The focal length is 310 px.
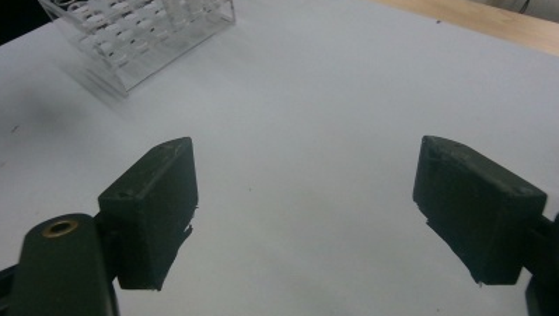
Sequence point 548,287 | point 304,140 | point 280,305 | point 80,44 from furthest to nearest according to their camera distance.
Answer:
point 80,44
point 304,140
point 280,305
point 548,287

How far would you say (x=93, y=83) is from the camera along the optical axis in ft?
1.02

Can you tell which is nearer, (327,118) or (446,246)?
(446,246)

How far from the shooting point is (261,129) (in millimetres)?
261

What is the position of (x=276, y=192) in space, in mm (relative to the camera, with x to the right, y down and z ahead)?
(-2, 25, 225)

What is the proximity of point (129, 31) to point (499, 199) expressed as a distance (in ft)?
0.99

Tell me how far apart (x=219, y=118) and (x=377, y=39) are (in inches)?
7.43

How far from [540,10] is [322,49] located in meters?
1.79

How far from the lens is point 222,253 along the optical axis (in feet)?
0.66

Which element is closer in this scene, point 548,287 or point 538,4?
point 548,287

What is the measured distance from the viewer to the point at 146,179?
75 mm

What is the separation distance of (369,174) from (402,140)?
44mm

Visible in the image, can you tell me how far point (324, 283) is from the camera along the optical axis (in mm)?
186

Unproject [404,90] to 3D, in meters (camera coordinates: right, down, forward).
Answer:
(0.114, -0.062, 0.276)

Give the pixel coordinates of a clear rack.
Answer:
[129,32]

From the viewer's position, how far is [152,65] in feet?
1.02

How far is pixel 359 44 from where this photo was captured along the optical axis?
0.32 meters

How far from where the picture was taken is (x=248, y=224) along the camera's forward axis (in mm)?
212
